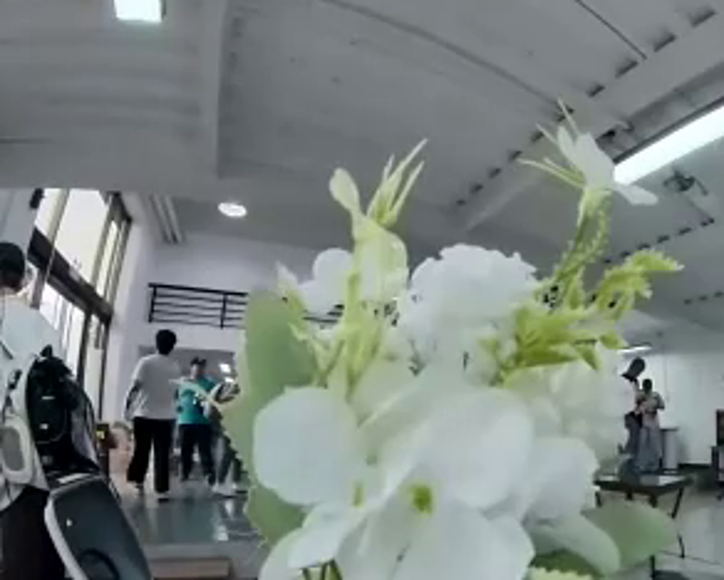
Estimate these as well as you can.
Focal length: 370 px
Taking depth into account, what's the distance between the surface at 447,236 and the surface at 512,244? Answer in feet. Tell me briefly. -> Just about 2.2ft.
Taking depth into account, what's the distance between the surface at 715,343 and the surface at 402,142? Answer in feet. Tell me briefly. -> Just about 17.7ft.
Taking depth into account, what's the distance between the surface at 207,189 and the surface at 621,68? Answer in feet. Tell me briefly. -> Just about 8.8ft.
